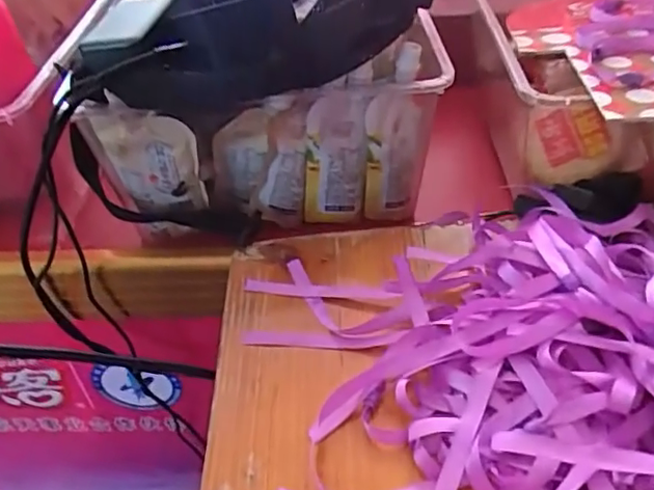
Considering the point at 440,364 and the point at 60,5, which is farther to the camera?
the point at 60,5

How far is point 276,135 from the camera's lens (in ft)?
1.592

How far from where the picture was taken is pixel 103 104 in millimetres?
458

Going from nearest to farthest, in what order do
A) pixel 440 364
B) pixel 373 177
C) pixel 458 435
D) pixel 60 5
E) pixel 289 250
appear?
pixel 458 435, pixel 440 364, pixel 289 250, pixel 373 177, pixel 60 5

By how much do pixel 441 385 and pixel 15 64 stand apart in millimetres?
452

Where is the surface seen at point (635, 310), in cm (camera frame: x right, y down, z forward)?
(16.5, 3.5, 31.9)

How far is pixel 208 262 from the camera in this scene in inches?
19.66

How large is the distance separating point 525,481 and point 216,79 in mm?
317

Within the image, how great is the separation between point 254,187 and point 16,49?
23.9 centimetres

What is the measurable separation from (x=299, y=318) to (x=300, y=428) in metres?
0.083

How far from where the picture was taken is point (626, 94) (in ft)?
1.318

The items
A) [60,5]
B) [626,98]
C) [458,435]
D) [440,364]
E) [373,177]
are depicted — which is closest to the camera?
[458,435]

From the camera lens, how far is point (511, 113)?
595 mm

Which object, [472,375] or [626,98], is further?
[626,98]

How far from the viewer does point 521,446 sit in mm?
282

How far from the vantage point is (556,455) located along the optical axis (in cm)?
27.6

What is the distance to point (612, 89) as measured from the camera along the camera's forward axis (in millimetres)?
409

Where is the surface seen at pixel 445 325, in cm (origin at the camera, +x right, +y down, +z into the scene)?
(6.8, 4.6, 34.4)

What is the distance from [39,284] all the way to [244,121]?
0.220m

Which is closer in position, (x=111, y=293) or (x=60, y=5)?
(x=111, y=293)

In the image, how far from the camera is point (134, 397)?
638 millimetres

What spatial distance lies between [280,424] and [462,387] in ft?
0.344

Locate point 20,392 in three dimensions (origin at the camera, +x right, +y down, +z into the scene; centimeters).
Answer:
(-32.3, 15.6, 64.7)
